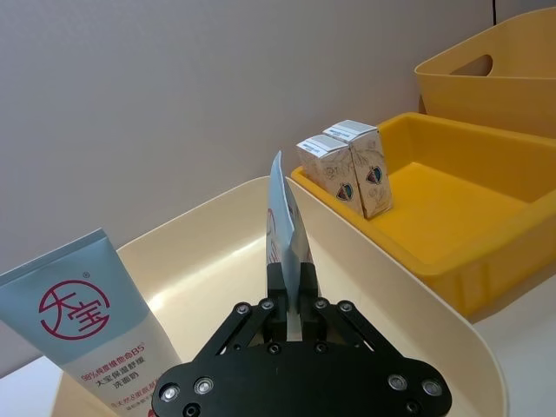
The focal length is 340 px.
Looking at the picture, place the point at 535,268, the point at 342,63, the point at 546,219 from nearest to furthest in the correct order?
the point at 546,219, the point at 535,268, the point at 342,63

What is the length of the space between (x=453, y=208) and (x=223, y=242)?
26.9cm

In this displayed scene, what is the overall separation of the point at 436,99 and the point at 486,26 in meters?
0.152

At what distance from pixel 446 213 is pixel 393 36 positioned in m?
0.226

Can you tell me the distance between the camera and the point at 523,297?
257mm

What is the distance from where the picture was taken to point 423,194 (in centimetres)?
40.2

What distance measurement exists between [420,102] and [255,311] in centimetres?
41.8

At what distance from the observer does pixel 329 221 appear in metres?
0.317

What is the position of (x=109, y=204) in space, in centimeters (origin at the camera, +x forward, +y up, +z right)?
(38.1, 0.6, -18.8)

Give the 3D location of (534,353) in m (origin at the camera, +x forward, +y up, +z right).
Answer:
(0.225, -0.095, 0.171)

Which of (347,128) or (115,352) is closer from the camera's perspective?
(115,352)

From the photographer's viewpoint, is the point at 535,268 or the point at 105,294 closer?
the point at 105,294

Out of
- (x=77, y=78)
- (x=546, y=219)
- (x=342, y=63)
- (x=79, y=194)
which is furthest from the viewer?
(x=342, y=63)

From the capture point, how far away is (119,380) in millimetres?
217

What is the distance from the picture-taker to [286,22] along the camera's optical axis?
369mm

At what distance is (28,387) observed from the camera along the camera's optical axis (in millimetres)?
381

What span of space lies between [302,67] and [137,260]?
0.297m

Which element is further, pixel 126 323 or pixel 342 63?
pixel 342 63

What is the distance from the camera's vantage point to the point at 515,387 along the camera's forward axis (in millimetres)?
213

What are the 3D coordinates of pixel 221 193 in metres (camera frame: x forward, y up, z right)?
(0.421, 0.020, -0.068)

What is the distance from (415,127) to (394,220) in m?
0.131

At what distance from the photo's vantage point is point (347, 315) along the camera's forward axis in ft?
0.485

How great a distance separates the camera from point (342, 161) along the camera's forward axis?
0.353 m
